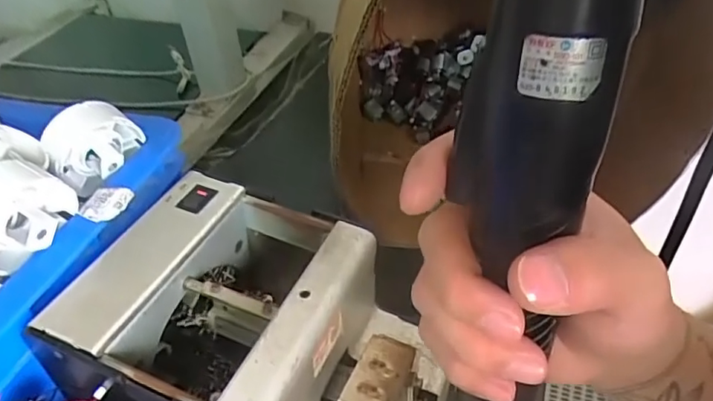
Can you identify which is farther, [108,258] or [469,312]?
[108,258]

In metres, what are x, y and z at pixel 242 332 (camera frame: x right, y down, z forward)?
(-0.061, 0.070, 0.295)

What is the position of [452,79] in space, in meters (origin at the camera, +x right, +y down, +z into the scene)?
(0.103, -0.130, 0.600)

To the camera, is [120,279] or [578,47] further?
[120,279]

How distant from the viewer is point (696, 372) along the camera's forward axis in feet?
0.842

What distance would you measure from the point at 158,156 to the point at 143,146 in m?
0.011

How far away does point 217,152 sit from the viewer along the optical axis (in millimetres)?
556

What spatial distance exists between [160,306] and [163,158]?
0.391 feet

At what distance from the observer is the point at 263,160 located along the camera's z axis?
1.977 feet

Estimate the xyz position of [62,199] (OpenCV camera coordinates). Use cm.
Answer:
(-15.5, -0.1, 29.7)

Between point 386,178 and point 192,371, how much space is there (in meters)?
0.271

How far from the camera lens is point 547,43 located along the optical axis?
0.140 m

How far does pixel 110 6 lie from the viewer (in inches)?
34.02

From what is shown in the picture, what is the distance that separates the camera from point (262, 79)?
63.6cm

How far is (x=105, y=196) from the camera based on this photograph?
31.3cm

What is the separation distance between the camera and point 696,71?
1.239ft

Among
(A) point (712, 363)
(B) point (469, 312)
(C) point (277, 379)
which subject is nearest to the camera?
(B) point (469, 312)

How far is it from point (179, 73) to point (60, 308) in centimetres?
44.5

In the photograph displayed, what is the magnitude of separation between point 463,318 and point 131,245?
0.611 ft

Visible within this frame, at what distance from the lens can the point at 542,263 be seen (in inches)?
6.23

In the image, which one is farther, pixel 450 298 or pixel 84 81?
pixel 84 81

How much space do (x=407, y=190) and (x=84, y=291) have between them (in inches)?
6.91

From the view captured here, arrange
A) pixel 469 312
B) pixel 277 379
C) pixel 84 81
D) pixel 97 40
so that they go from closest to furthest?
pixel 469 312 < pixel 277 379 < pixel 84 81 < pixel 97 40
